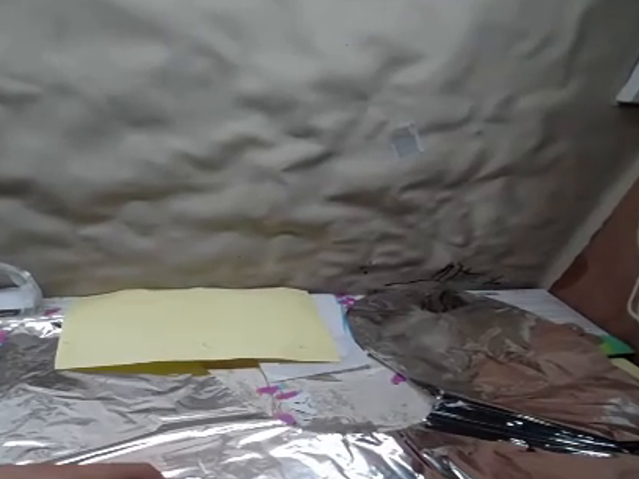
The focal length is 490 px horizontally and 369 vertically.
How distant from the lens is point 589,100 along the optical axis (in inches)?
26.59

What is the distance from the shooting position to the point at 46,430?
1.251ft

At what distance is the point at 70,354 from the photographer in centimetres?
49.1

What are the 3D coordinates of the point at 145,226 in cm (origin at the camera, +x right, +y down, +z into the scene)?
(-20.9, -2.4, 60.5)

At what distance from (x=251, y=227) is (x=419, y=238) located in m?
0.239

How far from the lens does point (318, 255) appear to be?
699 mm

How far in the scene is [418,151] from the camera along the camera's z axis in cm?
64.5

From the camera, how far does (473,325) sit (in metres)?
0.743

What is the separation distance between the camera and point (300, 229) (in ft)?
2.156

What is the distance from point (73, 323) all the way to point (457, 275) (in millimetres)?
554

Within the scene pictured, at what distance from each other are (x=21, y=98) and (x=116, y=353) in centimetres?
33.6

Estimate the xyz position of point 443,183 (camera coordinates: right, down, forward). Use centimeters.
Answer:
(14.5, -8.1, 68.0)

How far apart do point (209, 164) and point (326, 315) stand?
27.3 centimetres

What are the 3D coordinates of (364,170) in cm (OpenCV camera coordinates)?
(4.8, -9.9, 64.1)

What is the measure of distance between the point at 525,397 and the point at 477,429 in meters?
0.106

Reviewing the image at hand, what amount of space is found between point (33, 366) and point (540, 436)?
0.546 metres

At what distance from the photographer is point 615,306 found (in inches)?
28.22

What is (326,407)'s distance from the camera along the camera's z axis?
48.4 cm
